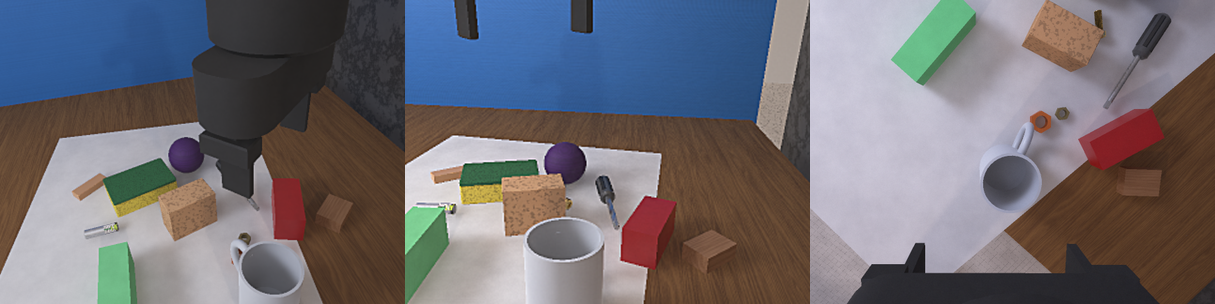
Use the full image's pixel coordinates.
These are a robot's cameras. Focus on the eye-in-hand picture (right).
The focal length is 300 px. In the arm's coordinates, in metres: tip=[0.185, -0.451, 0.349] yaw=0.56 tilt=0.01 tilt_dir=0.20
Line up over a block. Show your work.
Block: at (935, 38)
Going straight down, the gripper lands at: (984, 170)
Offset right in the image: about -0.059 m
Offset up in the image: about 0.162 m
Image right, in the arm's axes = (cos(yaw), sin(yaw)) = (cos(0.56), sin(0.56)) = (0.847, 0.531)
Image up, in the arm's axes = (-sin(yaw), cos(yaw)) = (-0.531, 0.847)
Move = offset right * image right + offset up * image up = -0.059 * (0.847, 0.531) + 0.162 * (-0.531, 0.847) = (-0.136, 0.106) m
Goal = tip + move = (0.185, -0.451) + (-0.136, 0.106) = (0.049, -0.345) m
Distance to move = sqrt((-0.136)^2 + 0.106^2) = 0.172 m
Lined up before moving (within 0.02 m)? 0.172 >= 0.02, so no
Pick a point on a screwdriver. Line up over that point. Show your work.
Screwdriver: at (1142, 49)
Going straight down, the gripper lands at: (984, 170)
Offset right in the image: about 0.198 m
Offset up in the image: about 0.163 m
Image right, in the arm's axes = (cos(yaw), sin(yaw)) = (cos(0.56), sin(0.56)) = (0.847, 0.531)
Image up, in the arm's axes = (-sin(yaw), cos(yaw)) = (-0.531, 0.847)
Move = offset right * image right + offset up * image up = 0.198 * (0.847, 0.531) + 0.163 * (-0.531, 0.847) = (0.081, 0.243) m
Goal = tip + move = (0.185, -0.451) + (0.081, 0.243) = (0.266, -0.208) m
Distance to move = sqrt(0.081^2 + 0.243^2) = 0.256 m
Lined up before moving (within 0.02 m)? 0.256 >= 0.02, so no
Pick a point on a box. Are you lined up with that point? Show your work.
Box: at (1062, 37)
Going straight down, the gripper lands at: (984, 170)
Offset right in the image: about 0.083 m
Offset up in the image: about 0.164 m
Image right, in the arm's axes = (cos(yaw), sin(yaw)) = (cos(0.56), sin(0.56)) = (0.847, 0.531)
Image up, in the arm's axes = (-sin(yaw), cos(yaw)) = (-0.531, 0.847)
Move = offset right * image right + offset up * image up = 0.083 * (0.847, 0.531) + 0.164 * (-0.531, 0.847) = (-0.017, 0.183) m
Goal = tip + move = (0.185, -0.451) + (-0.017, 0.183) = (0.168, -0.268) m
Distance to move = sqrt((-0.017)^2 + 0.183^2) = 0.184 m
Lined up (within 0.02 m)? 0.184 >= 0.02, so no
